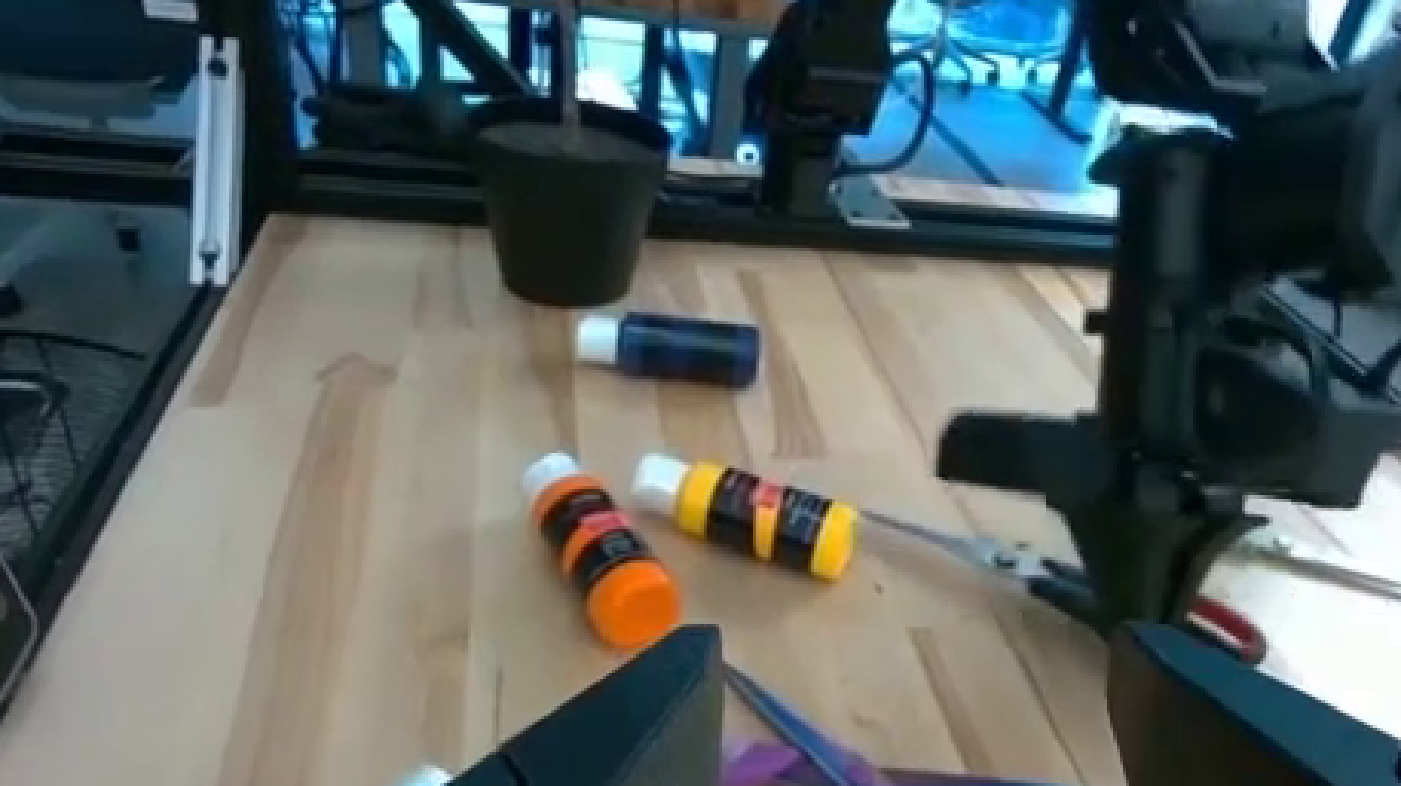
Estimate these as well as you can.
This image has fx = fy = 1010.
How far should the jaws open to grab the yellow paint bottle @ [750, 515]? Use centimeters. Tell me briefly. Answer: Just about 3.4 cm.
Quick question, how long is the yellow paint bottle @ [750, 515]? Use centimeters. Tell me briefly. Answer: It comes to about 10.6 cm.
